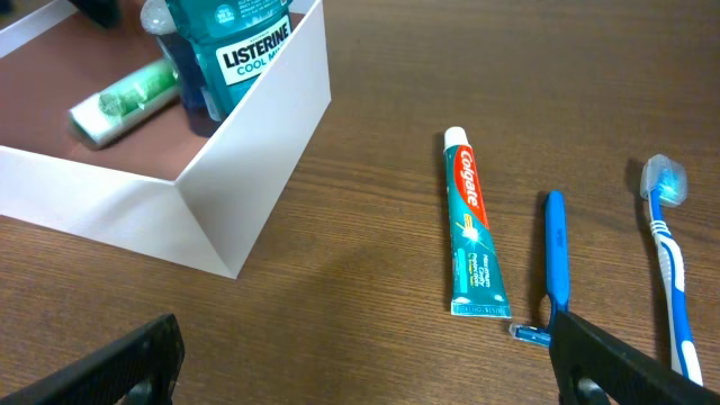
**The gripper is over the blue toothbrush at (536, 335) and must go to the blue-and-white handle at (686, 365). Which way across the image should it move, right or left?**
right

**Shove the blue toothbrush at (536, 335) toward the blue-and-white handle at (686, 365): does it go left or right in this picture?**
right

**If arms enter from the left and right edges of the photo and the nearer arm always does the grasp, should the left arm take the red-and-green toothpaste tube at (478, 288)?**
no

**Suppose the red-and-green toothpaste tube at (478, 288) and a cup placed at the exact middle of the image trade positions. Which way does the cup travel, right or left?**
right

